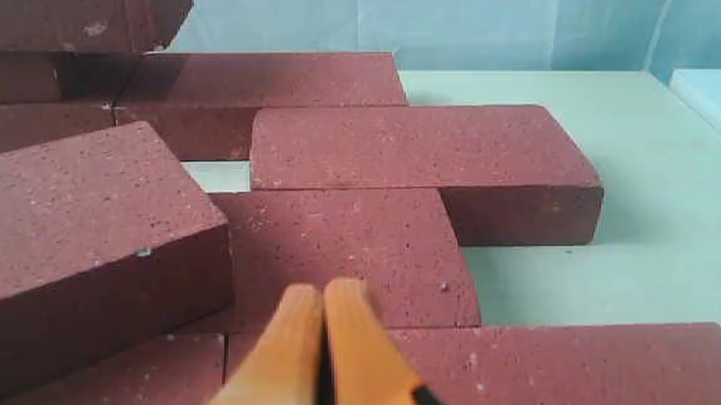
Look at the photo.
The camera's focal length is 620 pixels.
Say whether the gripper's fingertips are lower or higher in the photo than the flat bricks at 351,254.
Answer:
lower
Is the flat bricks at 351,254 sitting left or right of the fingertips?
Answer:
right
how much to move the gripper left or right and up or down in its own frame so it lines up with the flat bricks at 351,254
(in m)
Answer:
0.015 right and 0.094 down
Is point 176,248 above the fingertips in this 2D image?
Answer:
yes
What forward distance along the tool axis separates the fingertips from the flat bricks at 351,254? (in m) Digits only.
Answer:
0.203
